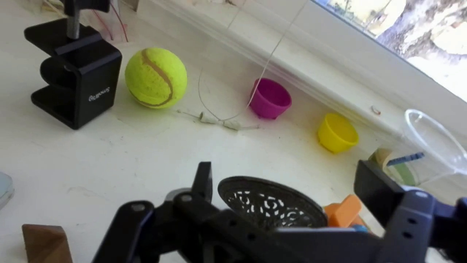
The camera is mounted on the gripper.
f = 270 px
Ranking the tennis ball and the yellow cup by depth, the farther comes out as the yellow cup.
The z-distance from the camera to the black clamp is 9 inches.
